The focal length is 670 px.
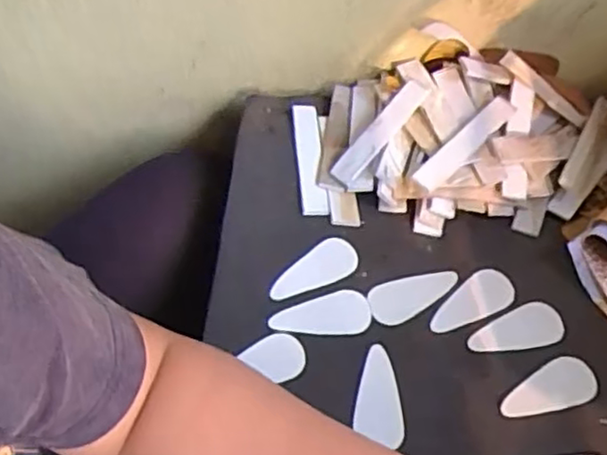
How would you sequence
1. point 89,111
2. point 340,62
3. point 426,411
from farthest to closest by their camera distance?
point 89,111, point 340,62, point 426,411

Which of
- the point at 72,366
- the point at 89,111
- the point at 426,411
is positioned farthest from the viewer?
the point at 89,111

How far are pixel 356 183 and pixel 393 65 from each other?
119 millimetres

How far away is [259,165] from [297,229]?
0.220 feet

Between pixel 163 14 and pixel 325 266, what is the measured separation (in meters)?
0.24

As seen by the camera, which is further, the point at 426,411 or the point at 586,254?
the point at 586,254

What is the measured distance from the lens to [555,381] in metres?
0.46

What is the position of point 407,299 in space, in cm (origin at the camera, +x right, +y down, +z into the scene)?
(7.5, 5.2, 48.4)

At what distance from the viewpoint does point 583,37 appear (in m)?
0.54

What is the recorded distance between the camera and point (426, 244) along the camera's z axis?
0.51 m

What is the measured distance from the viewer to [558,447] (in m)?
0.43

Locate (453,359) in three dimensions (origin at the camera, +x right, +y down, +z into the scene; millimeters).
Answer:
(103, 90, 462)

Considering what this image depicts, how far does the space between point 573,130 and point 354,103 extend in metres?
0.18

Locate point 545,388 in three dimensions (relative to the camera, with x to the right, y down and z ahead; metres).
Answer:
(0.162, 0.108, 0.452)

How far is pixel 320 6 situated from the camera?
0.53 meters

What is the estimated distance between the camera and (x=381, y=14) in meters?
0.53

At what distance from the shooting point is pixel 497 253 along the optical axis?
19.94 inches

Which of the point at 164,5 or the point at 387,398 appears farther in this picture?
the point at 164,5

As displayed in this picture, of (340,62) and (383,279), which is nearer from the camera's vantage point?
(383,279)

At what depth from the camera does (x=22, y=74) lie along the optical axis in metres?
0.60

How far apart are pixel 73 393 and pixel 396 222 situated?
0.930ft

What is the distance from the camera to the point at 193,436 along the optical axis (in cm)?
34.8

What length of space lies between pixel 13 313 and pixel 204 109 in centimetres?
37.7
